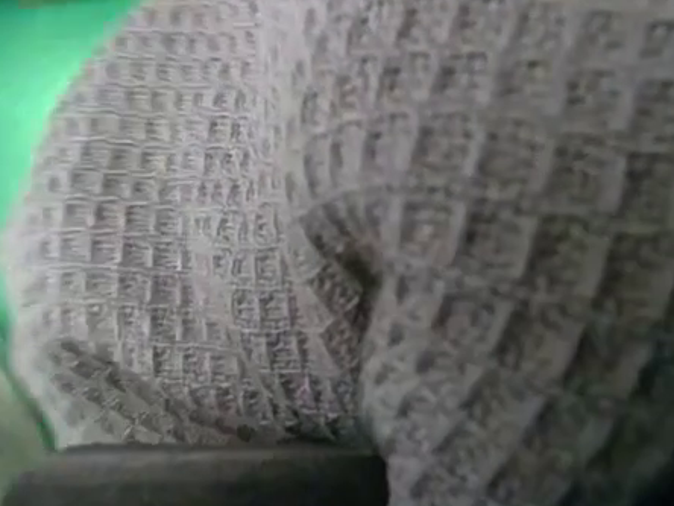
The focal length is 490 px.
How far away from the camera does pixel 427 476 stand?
0.055m

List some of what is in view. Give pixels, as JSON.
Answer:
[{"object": "dark grey towel", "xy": [506, 245]}]

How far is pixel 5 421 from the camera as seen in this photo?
0.219 meters

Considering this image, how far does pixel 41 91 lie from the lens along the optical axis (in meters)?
0.270

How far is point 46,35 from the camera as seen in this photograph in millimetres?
274

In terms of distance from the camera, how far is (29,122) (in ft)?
0.877

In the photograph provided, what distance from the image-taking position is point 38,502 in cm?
3.8
